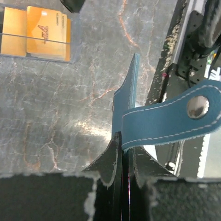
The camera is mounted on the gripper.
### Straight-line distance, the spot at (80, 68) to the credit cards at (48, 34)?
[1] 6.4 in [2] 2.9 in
[2] 2.9 in

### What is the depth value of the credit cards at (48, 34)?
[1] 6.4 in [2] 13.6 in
[2] 13.6 in

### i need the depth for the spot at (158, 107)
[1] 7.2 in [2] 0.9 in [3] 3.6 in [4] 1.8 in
[3] 3.6 in

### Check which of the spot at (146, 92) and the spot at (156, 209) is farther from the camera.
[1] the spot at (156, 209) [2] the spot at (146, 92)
[2] the spot at (146, 92)

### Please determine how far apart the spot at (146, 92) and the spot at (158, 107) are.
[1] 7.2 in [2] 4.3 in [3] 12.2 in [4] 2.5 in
[3] 12.2 in

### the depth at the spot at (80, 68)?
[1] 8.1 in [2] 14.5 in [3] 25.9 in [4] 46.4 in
[2] 14.5 in

